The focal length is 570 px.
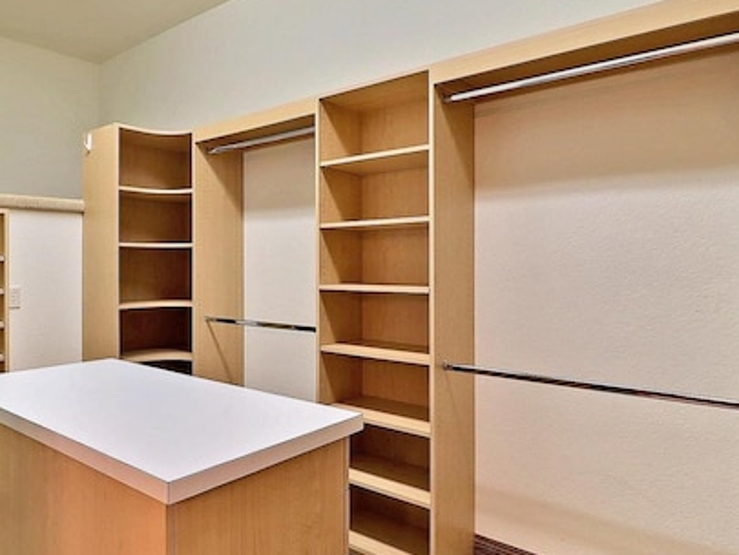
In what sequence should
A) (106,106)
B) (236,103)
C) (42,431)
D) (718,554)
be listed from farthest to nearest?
(106,106) → (236,103) → (718,554) → (42,431)

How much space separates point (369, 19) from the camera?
277 centimetres

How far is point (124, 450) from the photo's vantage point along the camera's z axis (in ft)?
3.57

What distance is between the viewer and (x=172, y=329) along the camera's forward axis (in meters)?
3.50

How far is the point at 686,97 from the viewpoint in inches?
81.8

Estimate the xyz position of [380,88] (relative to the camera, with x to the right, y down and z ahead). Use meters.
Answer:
(0.03, -0.77, 2.42)

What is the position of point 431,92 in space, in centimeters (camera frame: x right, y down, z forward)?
(22, -69, 224)

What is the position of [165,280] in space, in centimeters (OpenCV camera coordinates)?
(-127, 2, 342)

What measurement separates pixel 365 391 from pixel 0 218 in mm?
1952

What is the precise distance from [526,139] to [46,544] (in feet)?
6.96

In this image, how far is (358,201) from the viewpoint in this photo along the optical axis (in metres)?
2.78

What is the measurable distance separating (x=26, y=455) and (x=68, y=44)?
3.46 metres

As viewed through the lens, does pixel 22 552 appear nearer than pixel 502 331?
Yes

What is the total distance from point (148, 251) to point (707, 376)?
2.80m

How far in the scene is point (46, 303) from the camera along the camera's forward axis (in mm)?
2883

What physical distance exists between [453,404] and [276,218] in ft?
4.58

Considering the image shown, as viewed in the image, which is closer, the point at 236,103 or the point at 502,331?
the point at 502,331

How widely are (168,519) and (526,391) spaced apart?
1.73 m

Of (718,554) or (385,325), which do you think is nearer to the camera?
(718,554)

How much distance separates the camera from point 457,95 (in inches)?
88.8

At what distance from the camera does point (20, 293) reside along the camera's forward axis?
275cm

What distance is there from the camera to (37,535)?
1.27m

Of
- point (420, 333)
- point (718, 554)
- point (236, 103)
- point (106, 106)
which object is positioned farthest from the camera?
point (106, 106)
